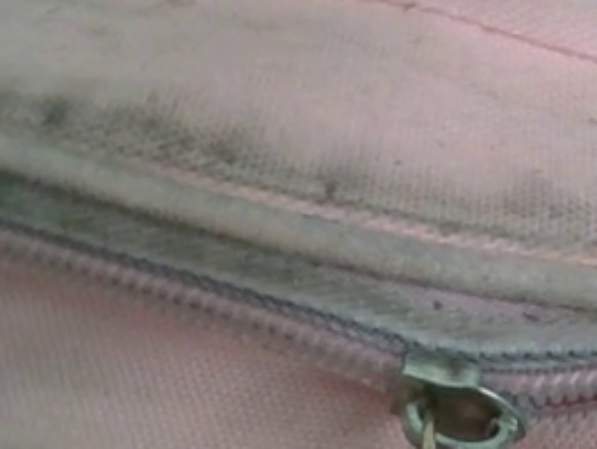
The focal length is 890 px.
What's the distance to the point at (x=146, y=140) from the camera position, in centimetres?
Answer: 8.9 centimetres
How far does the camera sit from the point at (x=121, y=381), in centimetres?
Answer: 9.5 centimetres
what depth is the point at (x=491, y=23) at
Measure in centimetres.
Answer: 9.7 centimetres
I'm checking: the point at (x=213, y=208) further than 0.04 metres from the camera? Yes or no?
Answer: Yes
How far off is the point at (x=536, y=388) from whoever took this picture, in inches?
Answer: 3.4 inches
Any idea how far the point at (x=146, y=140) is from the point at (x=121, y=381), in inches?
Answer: 1.0 inches
